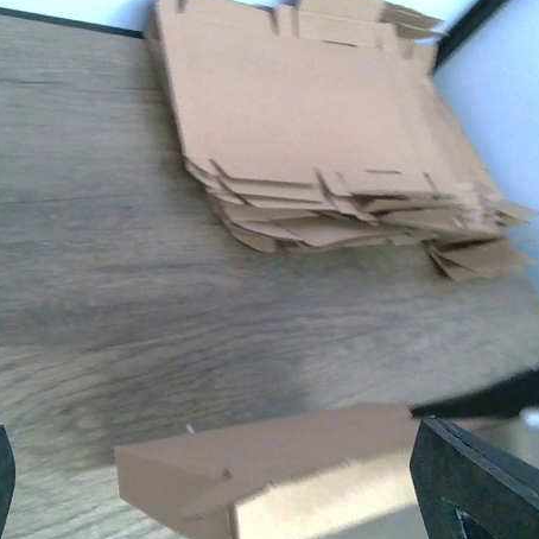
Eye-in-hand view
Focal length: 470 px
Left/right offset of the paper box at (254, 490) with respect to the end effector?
Laterally, the paper box at (254, 490) lies away from the gripper tips by 1.6 cm right.
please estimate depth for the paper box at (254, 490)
From the viewpoint of this photo, the paper box at (254, 490) is 17.0 cm away.
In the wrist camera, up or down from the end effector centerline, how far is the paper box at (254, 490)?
The tool-frame vertical offset from the gripper line to the paper box at (254, 490) comes out to 7.0 cm down.
